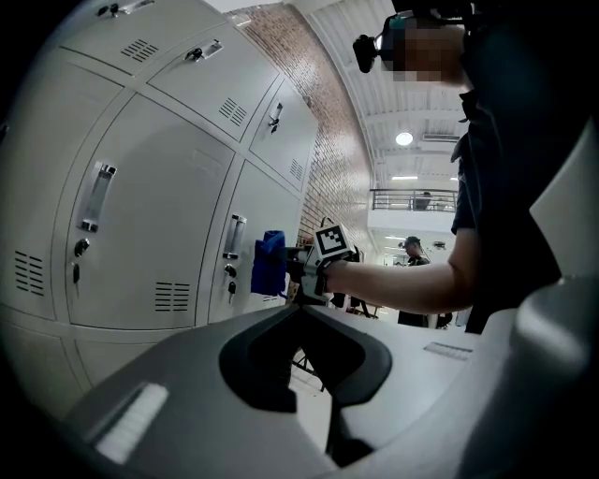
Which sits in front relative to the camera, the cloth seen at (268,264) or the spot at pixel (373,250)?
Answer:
cloth seen at (268,264)
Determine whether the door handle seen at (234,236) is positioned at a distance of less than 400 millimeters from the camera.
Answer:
yes
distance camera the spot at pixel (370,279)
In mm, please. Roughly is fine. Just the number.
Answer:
264
